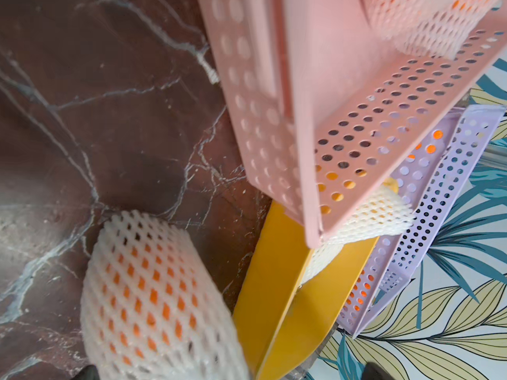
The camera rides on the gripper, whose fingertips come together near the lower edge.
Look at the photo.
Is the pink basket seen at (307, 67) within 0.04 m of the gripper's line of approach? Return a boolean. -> False
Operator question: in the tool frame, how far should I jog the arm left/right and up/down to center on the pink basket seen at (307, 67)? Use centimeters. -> 2.9 cm to the right and 9.3 cm up.
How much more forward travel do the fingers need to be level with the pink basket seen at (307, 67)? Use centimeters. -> 5.1 cm.
